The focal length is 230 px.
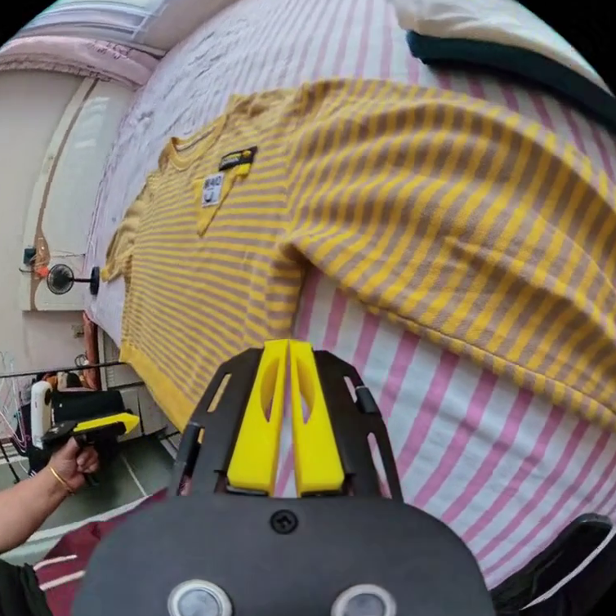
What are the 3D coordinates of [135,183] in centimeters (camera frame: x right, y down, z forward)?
(-72.3, -58.3, 75.8)

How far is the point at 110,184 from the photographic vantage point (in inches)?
44.10

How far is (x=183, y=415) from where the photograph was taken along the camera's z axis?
15.67 inches

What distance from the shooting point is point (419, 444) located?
184 millimetres

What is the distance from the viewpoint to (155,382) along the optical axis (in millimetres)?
489

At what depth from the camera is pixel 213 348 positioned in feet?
1.194

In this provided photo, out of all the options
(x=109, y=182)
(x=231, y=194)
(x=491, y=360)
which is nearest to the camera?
(x=491, y=360)

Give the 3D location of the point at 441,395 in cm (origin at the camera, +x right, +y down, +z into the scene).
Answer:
(12.3, 7.3, 17.9)

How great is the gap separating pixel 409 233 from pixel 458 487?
0.249 meters

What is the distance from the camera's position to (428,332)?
0.606 ft

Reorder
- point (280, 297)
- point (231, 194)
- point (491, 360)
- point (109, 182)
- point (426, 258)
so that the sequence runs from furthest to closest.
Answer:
point (109, 182) > point (231, 194) > point (280, 297) > point (426, 258) > point (491, 360)

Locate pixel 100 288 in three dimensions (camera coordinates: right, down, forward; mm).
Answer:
(-1255, -177, 1051)

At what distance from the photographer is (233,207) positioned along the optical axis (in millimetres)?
351

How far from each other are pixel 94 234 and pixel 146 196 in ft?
4.127

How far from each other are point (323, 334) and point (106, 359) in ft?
6.361

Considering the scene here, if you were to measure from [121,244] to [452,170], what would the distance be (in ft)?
3.629

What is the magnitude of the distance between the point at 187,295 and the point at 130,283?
0.427 m

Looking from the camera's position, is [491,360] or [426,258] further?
[426,258]

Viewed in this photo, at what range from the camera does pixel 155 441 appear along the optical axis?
1704 millimetres

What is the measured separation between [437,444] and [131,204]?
1.186 meters

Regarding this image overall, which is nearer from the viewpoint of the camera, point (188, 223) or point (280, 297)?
point (280, 297)

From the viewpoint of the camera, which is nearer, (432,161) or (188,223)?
(432,161)

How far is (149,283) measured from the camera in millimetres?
537
